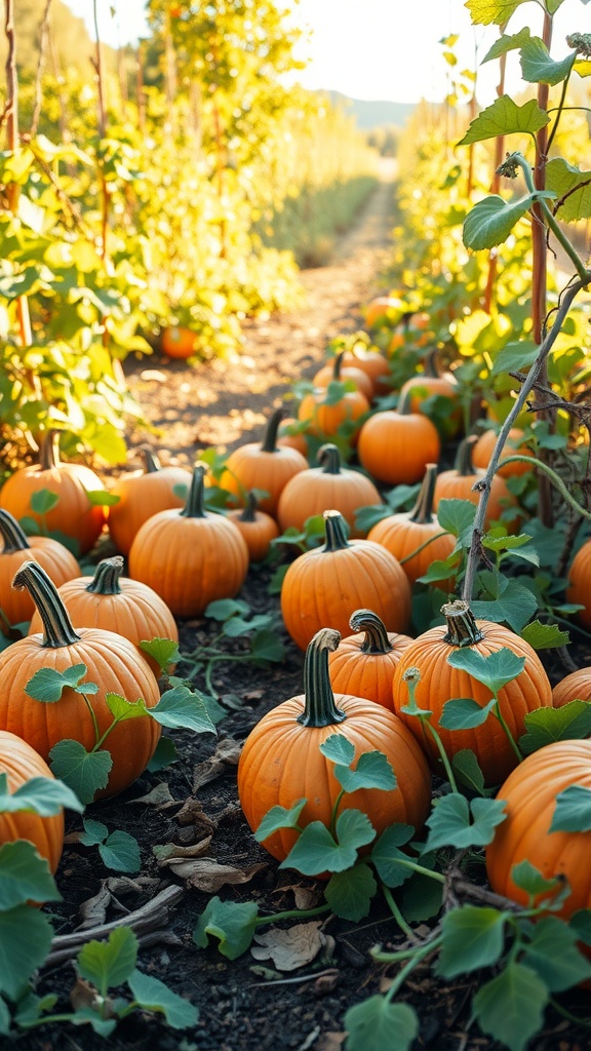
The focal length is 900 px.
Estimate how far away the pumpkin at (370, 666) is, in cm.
227.3
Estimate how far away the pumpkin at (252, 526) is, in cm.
371.9
